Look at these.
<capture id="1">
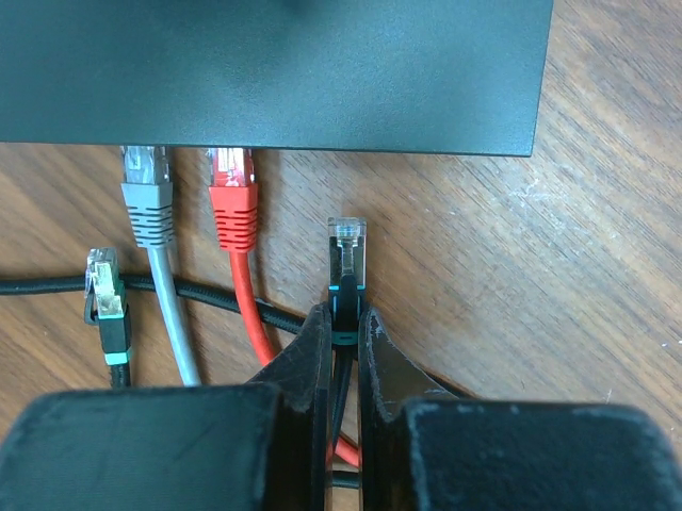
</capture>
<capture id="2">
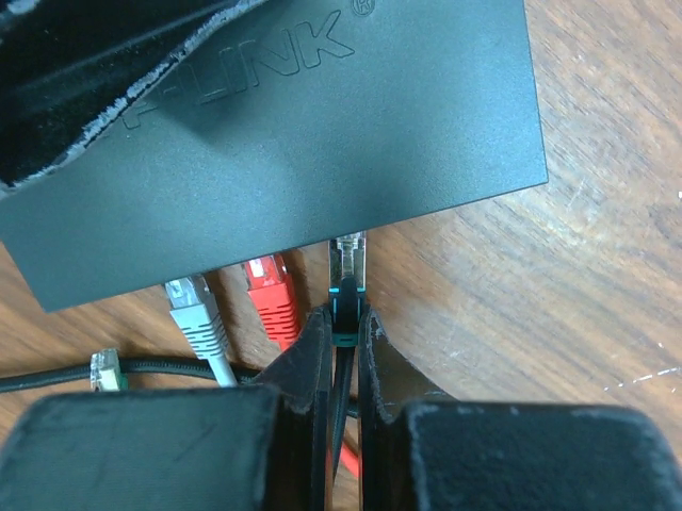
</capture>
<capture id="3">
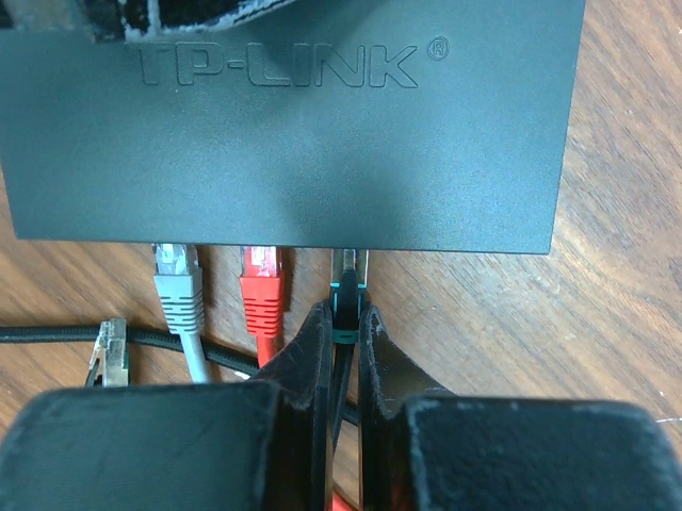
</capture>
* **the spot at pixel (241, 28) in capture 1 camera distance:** 107 millimeters.
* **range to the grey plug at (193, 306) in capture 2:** 140 millimeters.
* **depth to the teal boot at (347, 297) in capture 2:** 134 millimeters.
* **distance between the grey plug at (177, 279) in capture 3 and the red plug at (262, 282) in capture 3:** 27 millimeters.
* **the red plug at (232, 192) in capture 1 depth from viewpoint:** 129 millimeters.
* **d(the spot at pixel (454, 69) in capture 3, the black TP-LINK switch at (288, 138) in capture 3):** 45 millimeters.
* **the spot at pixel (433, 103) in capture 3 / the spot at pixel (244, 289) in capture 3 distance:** 81 millimeters.
